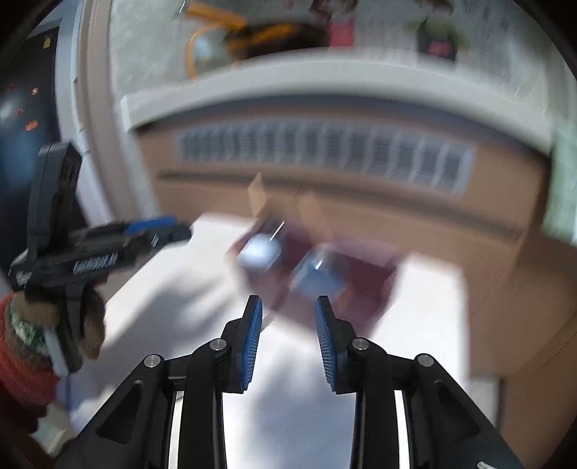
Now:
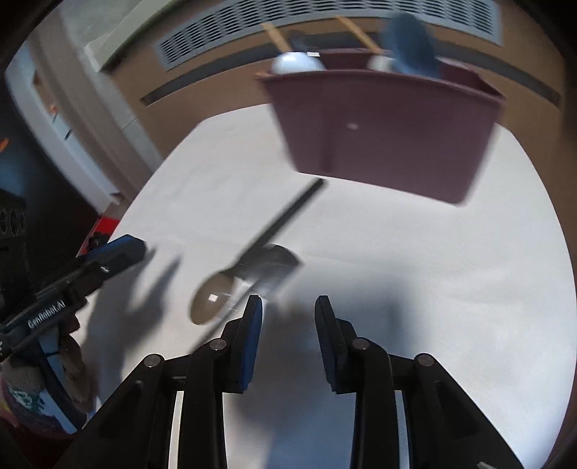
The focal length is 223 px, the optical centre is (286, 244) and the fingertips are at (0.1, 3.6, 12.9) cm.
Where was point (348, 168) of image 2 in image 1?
[290, 307]
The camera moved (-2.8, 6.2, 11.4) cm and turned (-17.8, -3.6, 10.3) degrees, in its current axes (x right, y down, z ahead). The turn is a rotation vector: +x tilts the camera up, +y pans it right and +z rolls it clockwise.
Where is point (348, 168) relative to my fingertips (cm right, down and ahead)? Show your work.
Same point in image 1: (290, 307)
Lens distortion: too large to triangulate
Depth by eye ≈ 17.9 cm
Right of the camera ≈ 5.3 cm
Down from the camera ≈ -6.6 cm
Offset = (right, down, depth) − fingertips = (5.3, -6.6, 17.9) − (0.1, 3.6, 12.9) = (5.2, -10.2, 5.0) cm
Is that point where the fingertips would close? no
